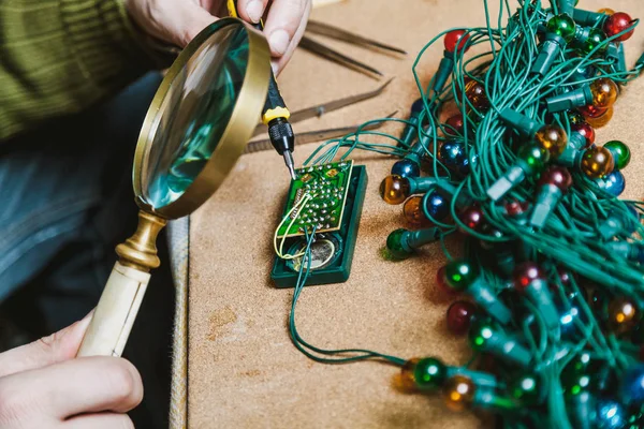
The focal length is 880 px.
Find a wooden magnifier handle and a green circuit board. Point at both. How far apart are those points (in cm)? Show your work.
Wooden magnifier handle: pixel (123, 291), depth ≈ 40.9 cm
Green circuit board: pixel (320, 201), depth ≈ 47.7 cm
Offset in the image plane ≈ 10.1 cm
Depth offset = 47.7 − 40.9 = 6.8 cm
Straight-line distance = √(offset in the image plane² + depth offset²) = √(10.1² + 6.8²) = 12.2 cm
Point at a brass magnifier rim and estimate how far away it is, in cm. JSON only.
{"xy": [231, 130], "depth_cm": 37.4}
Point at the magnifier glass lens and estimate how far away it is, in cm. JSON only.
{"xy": [195, 115], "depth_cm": 43.6}
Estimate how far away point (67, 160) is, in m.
0.628
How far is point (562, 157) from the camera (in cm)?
42.8
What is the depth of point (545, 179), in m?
0.413
